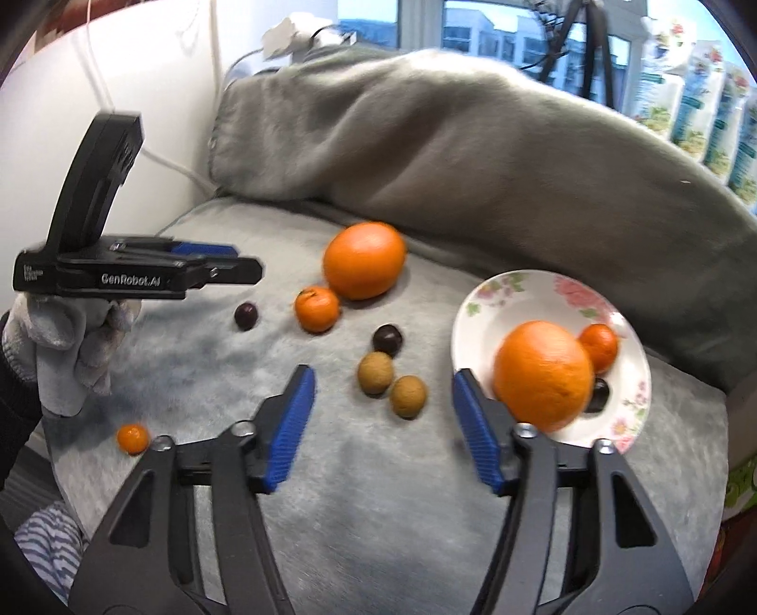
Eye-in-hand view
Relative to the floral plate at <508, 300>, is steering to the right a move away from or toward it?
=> Toward.
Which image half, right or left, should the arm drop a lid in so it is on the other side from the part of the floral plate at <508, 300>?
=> Left.
